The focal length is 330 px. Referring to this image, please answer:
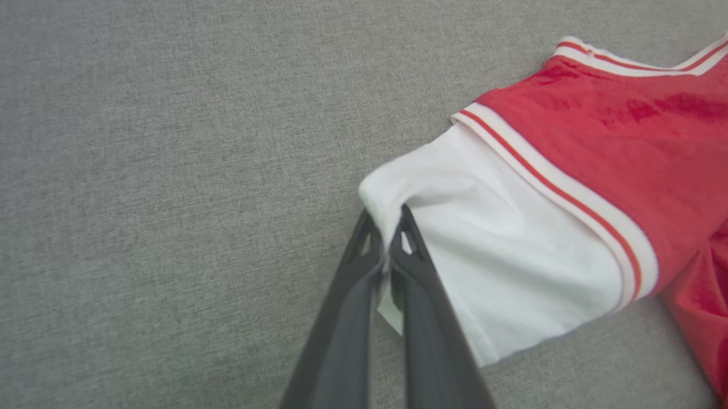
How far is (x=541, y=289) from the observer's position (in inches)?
4.89

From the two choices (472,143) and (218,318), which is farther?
(472,143)

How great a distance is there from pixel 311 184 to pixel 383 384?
3.53 inches

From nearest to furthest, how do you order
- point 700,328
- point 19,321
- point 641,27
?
point 19,321 → point 700,328 → point 641,27

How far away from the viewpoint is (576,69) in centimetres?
17.4

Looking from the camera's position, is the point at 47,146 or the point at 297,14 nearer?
the point at 47,146

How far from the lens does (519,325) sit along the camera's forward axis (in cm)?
12.4

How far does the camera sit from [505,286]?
4.95 inches

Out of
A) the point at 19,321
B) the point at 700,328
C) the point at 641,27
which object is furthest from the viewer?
the point at 641,27

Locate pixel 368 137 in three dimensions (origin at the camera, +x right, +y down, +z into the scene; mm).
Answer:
(2, -33, 160)

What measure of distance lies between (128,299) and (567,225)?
18.0cm

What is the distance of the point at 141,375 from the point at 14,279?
2.54 inches

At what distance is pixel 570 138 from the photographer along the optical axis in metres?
0.162

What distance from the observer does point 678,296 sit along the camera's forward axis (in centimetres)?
14.4

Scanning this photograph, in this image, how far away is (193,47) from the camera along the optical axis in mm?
164

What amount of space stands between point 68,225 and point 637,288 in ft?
0.755

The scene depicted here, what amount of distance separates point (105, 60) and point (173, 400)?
158 mm

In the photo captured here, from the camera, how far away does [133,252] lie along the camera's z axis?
0.134 meters

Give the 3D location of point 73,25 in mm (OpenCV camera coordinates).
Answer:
(-150, -92, 161)

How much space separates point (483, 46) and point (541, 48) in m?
0.039

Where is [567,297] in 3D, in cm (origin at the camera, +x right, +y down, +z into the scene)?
(7.8, 3.6, 12.3)

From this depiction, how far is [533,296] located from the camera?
12.5cm

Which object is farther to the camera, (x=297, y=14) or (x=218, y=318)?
(x=297, y=14)
